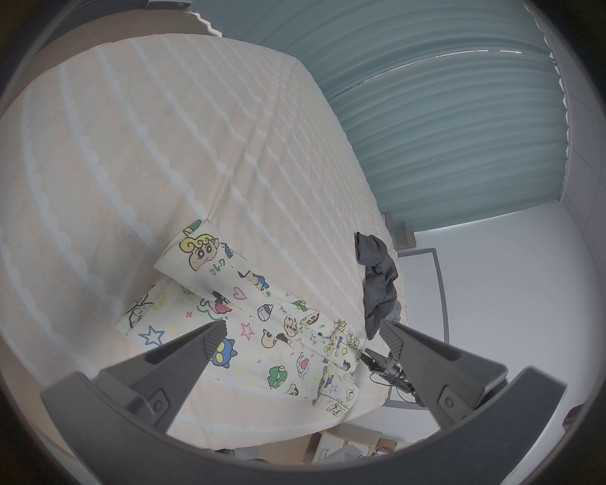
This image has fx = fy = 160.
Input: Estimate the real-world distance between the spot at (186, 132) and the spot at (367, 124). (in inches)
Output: Going straight from the spot at (186, 132) to the spot at (367, 124) covers 54.3 in.
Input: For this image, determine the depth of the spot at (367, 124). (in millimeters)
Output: Relative to the camera, the spot at (367, 124) sits at a depth of 1082 mm.
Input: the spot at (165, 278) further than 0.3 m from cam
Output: no
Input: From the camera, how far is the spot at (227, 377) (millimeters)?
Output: Relative to the camera, the spot at (227, 377) sits at a depth of 168 mm.
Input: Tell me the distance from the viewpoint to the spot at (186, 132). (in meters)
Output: From the viewpoint of this photo, the spot at (186, 132) is 0.188 m away.
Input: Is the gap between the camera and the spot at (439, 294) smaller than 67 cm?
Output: no
